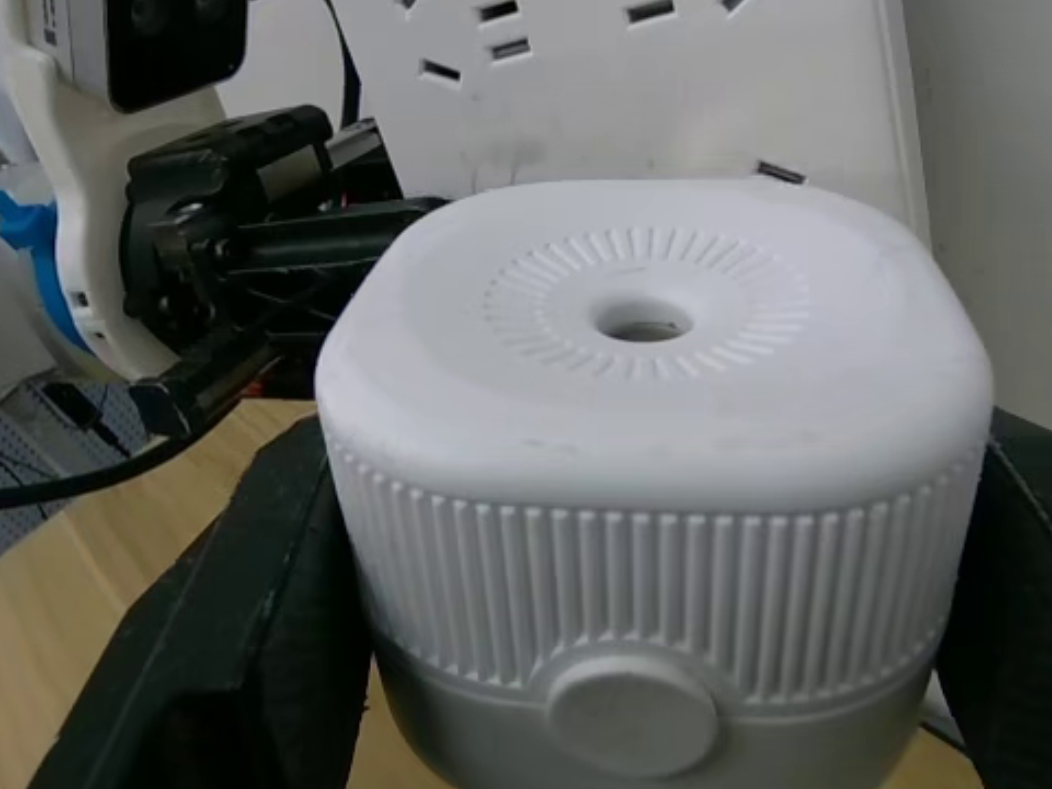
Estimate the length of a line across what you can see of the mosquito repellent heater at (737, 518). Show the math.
True size ~ 5.0 cm
Edges: (345, 518), (969, 518)
Apparent size = 969 - 345 = 624 px
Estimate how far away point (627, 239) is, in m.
0.091
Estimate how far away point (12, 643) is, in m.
0.484
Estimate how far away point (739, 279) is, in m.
0.083
